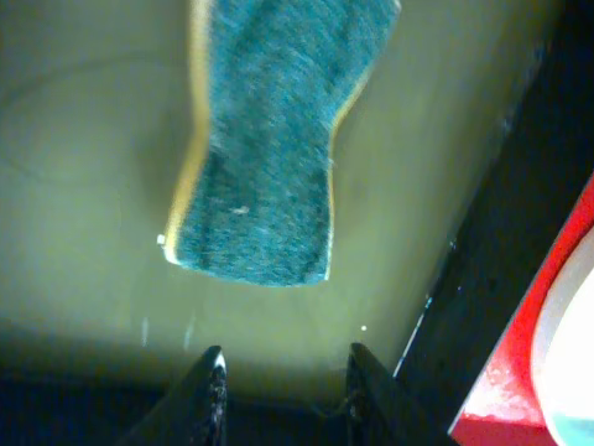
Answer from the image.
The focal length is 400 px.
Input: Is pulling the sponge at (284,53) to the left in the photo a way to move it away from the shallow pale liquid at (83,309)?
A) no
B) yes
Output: A
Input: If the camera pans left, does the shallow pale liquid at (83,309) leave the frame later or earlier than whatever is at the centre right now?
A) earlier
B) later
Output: B
